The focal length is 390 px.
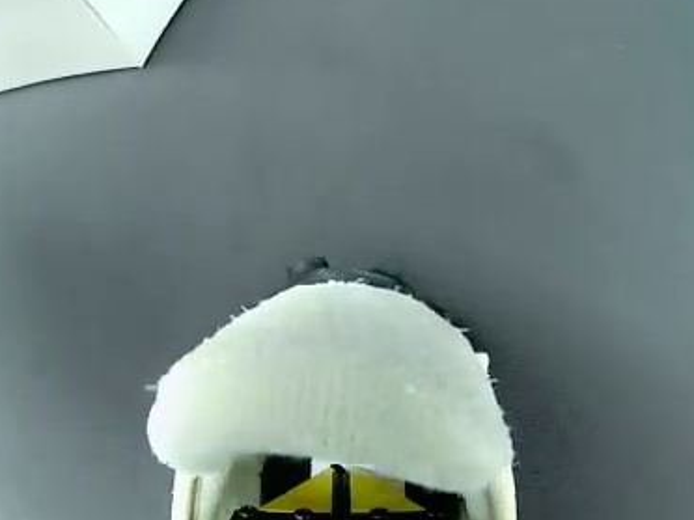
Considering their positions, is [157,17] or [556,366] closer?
[556,366]

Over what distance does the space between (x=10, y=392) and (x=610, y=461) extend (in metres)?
0.319

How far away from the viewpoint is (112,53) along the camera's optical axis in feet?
0.558

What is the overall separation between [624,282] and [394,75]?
0.139 metres

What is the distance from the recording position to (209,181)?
0.166 metres

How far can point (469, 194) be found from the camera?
15.5 centimetres

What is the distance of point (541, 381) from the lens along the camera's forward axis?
0.138 metres

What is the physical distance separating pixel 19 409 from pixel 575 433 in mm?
287

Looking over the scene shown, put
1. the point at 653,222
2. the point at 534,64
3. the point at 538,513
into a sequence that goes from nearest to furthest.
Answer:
the point at 538,513 < the point at 653,222 < the point at 534,64

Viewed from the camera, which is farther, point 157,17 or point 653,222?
point 157,17

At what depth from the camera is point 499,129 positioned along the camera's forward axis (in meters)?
0.160

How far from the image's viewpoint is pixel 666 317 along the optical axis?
13.7 centimetres

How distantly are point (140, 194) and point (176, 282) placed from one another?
5.0 centimetres

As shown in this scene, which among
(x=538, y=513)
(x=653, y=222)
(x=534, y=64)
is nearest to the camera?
(x=538, y=513)

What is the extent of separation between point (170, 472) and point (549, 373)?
16.8 centimetres

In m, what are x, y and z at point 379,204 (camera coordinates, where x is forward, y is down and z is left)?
(0.157, -0.023, -0.013)

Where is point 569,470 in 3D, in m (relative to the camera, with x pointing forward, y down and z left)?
(0.128, 0.085, -0.096)

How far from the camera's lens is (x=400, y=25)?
0.177 meters

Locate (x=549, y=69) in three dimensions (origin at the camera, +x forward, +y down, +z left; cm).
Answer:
(16.6, -10.2, -10.2)

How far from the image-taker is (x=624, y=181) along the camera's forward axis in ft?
0.497

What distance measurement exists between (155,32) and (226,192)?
124mm

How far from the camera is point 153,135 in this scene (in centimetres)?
17.5

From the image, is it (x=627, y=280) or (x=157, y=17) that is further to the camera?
(x=157, y=17)
